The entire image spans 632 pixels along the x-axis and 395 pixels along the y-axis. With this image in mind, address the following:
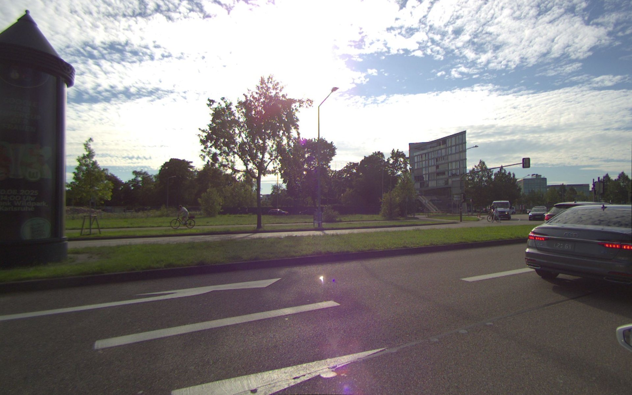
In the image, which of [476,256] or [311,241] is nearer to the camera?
[476,256]

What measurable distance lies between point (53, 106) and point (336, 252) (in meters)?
7.25

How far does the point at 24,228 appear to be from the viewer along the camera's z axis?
6669mm

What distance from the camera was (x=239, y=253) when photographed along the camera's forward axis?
24.9 feet

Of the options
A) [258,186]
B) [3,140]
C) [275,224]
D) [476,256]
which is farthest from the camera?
[275,224]

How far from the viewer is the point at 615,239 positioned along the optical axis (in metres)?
4.85

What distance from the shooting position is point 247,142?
2408 cm

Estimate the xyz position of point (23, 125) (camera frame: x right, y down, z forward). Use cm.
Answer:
(-608, -147, 668)

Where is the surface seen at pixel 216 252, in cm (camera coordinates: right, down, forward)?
(-244, 122, 778)

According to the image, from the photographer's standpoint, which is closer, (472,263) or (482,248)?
(472,263)

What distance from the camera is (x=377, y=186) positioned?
3063 inches

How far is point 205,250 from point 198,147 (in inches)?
667

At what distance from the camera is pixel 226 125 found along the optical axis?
22120 mm

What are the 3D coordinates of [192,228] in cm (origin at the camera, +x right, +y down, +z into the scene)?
(-790, 175, 2034)

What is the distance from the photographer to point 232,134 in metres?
21.7

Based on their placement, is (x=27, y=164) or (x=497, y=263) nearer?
(x=27, y=164)

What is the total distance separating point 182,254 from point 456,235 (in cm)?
909

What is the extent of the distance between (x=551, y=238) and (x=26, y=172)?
10.3 meters

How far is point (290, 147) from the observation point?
2437cm

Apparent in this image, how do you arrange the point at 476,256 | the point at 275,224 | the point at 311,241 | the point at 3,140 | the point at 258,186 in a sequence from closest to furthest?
1. the point at 3,140
2. the point at 476,256
3. the point at 311,241
4. the point at 258,186
5. the point at 275,224

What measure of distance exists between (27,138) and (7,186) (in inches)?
39.2

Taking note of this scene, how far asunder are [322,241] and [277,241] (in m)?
1.40

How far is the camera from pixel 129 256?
6.92m
